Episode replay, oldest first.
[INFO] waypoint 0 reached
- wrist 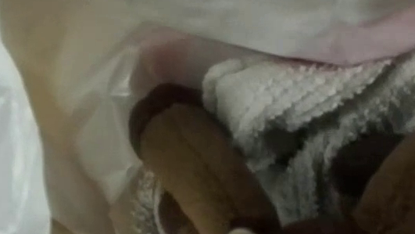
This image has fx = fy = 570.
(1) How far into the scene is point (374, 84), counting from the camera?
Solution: The distance between the lens and point (374, 84) is 16.1 centimeters.
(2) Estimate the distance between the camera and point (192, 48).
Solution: Point (192, 48) appears at a camera distance of 17.7 centimeters.
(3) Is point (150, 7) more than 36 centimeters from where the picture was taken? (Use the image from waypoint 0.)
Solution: no
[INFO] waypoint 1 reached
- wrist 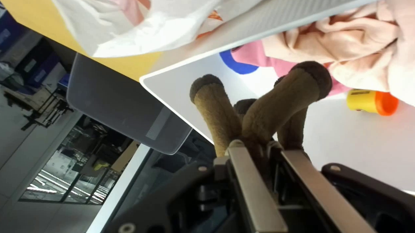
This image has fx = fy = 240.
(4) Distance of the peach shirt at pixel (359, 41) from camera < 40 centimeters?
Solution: yes
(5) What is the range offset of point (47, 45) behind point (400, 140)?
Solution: From the viewpoint, point (47, 45) is farther than point (400, 140) by approximately 372.0 centimeters.
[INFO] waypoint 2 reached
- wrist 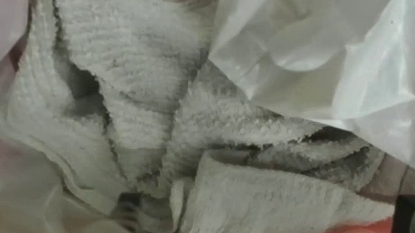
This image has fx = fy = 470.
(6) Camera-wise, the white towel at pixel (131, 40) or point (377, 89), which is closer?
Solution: Between the white towel at pixel (131, 40) and point (377, 89), the one more in the foreground is point (377, 89).
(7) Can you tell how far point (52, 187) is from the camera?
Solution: From where the picture was taken, point (52, 187) is about 22.7 centimeters away.
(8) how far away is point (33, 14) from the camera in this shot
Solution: The camera is separated from point (33, 14) by 17.6 centimeters.
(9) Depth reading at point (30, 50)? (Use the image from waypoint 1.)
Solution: Measured from the camera, point (30, 50) is 377.3 centimeters away.
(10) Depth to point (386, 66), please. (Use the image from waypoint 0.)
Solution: The camera is separated from point (386, 66) by 15.9 centimeters.
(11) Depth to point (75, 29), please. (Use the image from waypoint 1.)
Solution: Point (75, 29) sits 25.2 centimeters from the camera.
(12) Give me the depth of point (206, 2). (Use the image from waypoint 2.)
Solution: The camera's distance to point (206, 2) comes out to 17.2 centimeters.
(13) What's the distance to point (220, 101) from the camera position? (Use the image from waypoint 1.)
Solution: The z-distance from the camera to point (220, 101) is 15.7 centimeters.
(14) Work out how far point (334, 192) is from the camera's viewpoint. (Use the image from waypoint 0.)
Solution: Looking through the camera, point (334, 192) is about 17.4 centimeters away.
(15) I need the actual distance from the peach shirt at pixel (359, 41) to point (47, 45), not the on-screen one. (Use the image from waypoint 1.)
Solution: The distance separating the peach shirt at pixel (359, 41) and point (47, 45) is roughly 489.0 centimeters.
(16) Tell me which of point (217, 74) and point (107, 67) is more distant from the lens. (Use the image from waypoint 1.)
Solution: Of the pair point (217, 74) and point (107, 67), the one farther out is point (107, 67).
